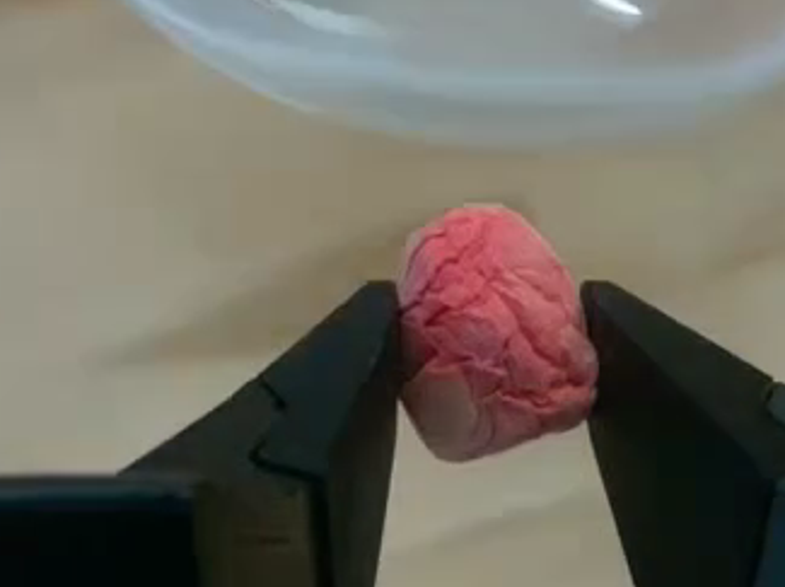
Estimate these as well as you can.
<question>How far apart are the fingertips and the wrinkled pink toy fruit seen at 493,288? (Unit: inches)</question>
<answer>0.7 in</answer>
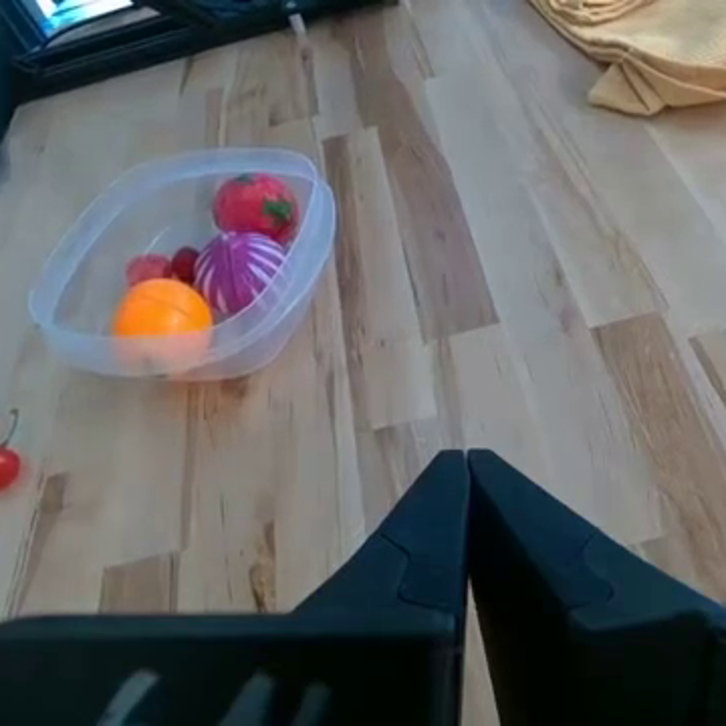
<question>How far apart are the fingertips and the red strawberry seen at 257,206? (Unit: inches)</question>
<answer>12.7 in</answer>
